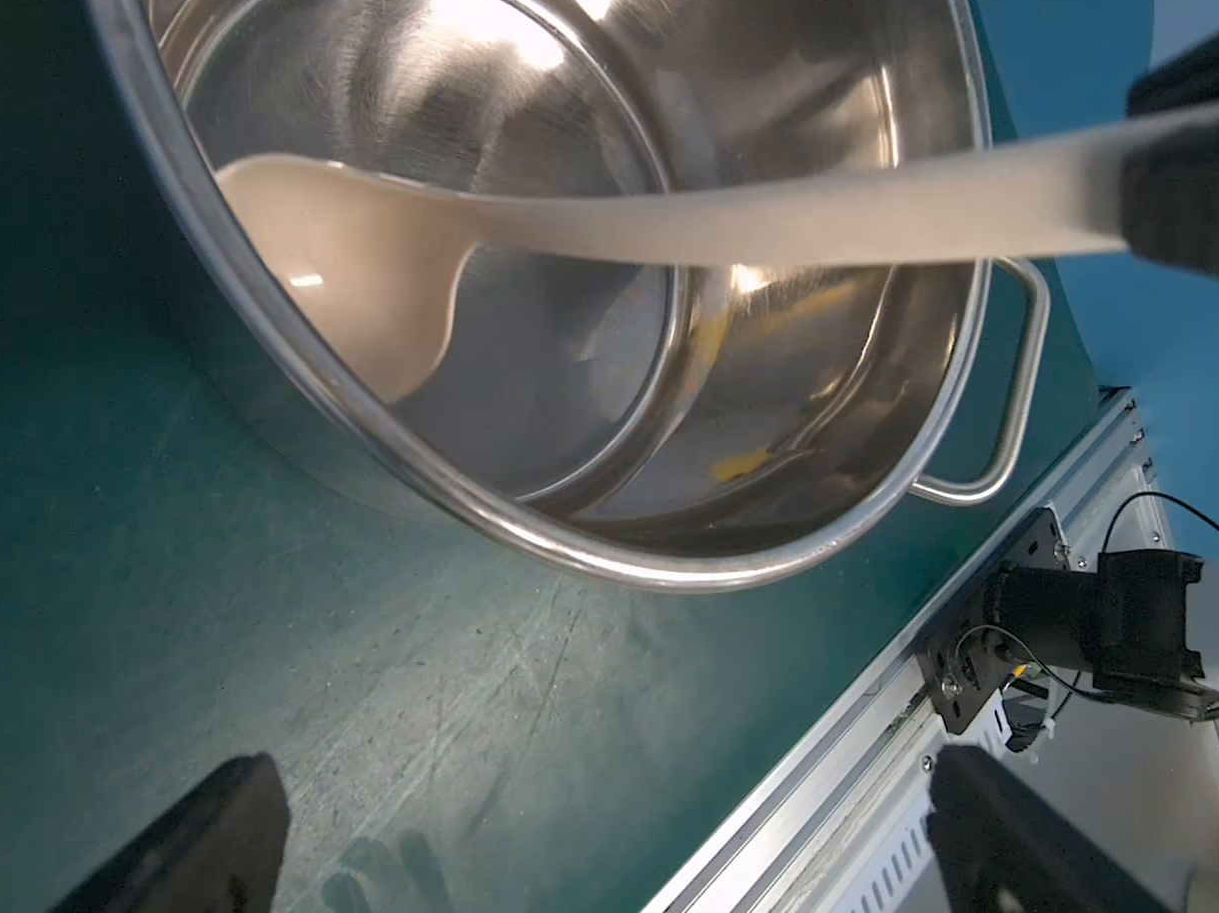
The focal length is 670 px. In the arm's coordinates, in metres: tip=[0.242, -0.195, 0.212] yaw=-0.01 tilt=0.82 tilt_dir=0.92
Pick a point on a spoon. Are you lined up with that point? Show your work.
Spoon: at (1037, 210)
Spot straight below the gripper: (333, 576)
Gap right in the image ≈ 0.038 m
Gap up in the image ≈ 0.067 m
Image right, in the arm's axes = (cos(yaw), sin(yaw)) = (cos(-0.01), sin(-0.01)) = (1.000, -0.010)
Image up, in the arm's axes = (-sin(yaw), cos(yaw)) = (0.010, 1.000)
Move = gap right × image right + gap up × image up = 0.038 × (1.000, -0.010) + 0.067 × (0.010, 1.000) = (0.039, 0.067) m
Target = tip + move = (0.242, -0.195) + (0.039, 0.067) = (0.281, -0.128) m
Length of the move = √(0.039² + 0.067²) = 0.078 m
Lined up (within 0.02 m)? 0.078 ≥ 0.02, so no
